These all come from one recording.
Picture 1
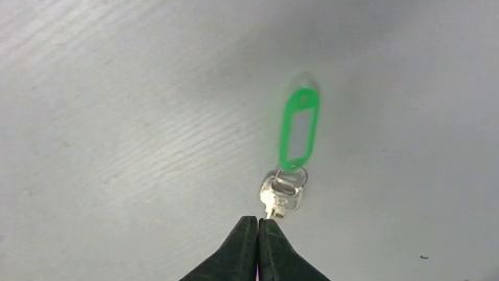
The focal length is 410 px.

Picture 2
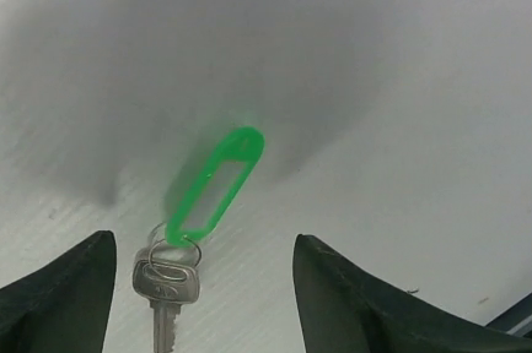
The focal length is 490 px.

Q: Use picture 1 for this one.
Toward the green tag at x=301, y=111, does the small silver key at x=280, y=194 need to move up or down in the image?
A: up
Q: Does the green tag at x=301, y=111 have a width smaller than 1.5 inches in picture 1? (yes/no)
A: Yes.
